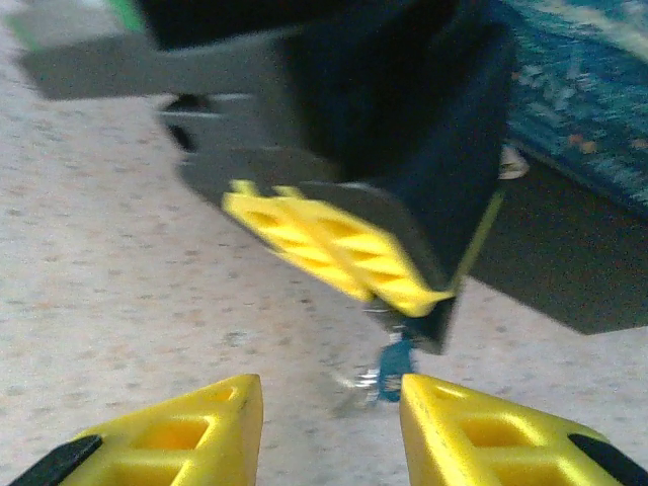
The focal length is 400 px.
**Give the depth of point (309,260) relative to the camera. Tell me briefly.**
3.9 inches.

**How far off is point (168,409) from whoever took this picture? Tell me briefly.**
Roughly 2.9 inches from the viewpoint.

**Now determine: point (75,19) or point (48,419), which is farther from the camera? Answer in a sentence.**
Point (48,419) lies farther out.

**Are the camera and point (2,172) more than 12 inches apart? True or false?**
False

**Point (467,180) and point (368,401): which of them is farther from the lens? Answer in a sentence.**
Point (368,401) is deeper.

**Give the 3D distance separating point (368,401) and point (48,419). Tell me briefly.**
About 4.6 inches, straight-line.

